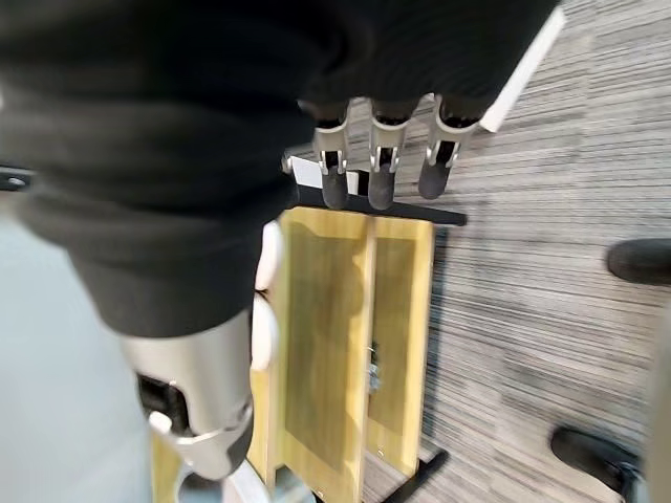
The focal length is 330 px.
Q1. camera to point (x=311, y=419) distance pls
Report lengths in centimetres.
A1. 65.8

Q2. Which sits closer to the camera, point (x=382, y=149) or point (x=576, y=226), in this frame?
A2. point (x=382, y=149)

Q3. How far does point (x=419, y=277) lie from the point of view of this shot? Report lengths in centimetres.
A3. 67.8

